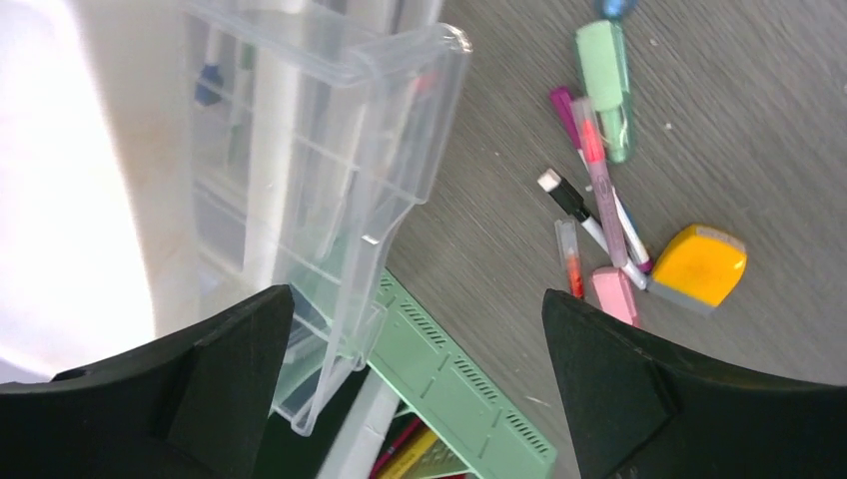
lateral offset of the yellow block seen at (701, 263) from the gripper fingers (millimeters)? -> Right: 180 millimeters.
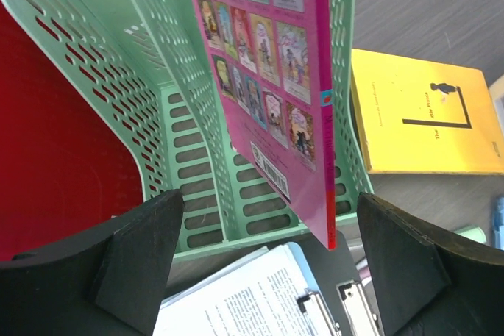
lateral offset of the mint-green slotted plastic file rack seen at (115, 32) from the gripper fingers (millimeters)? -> Left: 176 millimeters.
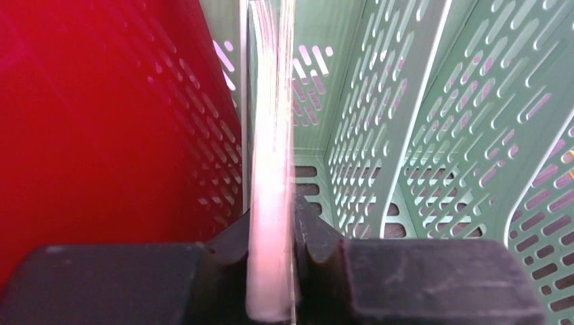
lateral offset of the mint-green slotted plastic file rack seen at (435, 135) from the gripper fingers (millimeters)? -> Right: 133 millimeters.
